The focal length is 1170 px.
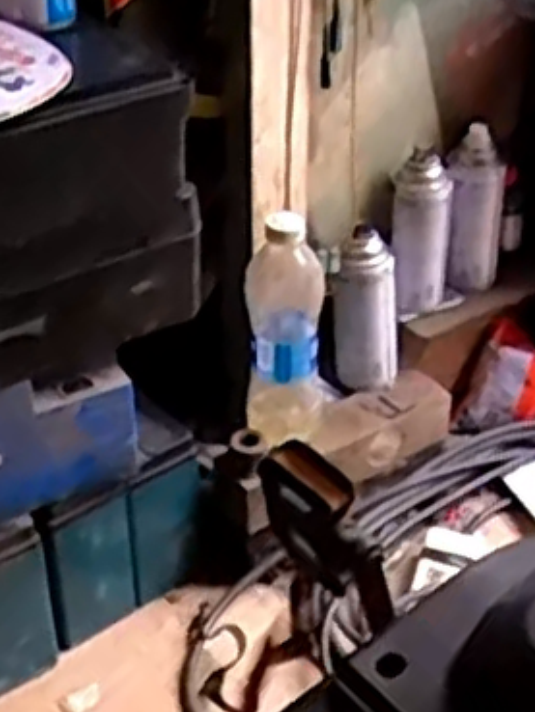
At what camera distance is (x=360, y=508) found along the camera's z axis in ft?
3.778

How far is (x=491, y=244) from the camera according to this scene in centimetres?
119.0

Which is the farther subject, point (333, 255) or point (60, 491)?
point (333, 255)

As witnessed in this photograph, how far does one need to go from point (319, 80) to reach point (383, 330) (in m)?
0.261

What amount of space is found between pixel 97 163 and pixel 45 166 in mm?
40

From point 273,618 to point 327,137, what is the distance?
430 mm

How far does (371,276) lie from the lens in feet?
3.600

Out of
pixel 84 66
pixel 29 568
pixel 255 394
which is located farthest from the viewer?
pixel 255 394

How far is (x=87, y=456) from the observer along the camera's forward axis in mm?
928

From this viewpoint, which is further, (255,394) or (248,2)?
(255,394)

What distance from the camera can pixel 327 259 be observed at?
3.570 feet

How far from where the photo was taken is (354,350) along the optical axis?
3.722ft

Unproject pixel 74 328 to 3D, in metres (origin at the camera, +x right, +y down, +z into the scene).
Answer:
(-0.150, -0.021, 0.910)

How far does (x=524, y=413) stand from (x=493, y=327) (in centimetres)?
9.9

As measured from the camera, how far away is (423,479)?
45.80 inches

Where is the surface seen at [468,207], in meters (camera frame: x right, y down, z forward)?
(0.199, -0.147, 1.151)

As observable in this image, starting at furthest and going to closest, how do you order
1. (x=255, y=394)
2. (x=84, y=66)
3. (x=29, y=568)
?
(x=255, y=394) > (x=29, y=568) > (x=84, y=66)

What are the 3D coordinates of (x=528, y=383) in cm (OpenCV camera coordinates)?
(27.7, 2.9, 122.9)

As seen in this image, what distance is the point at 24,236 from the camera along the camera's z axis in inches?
32.70

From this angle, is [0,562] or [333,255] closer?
[0,562]

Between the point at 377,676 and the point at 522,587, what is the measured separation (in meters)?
0.085

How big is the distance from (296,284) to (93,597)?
0.327m

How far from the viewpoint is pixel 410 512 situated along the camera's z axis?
3.784 feet
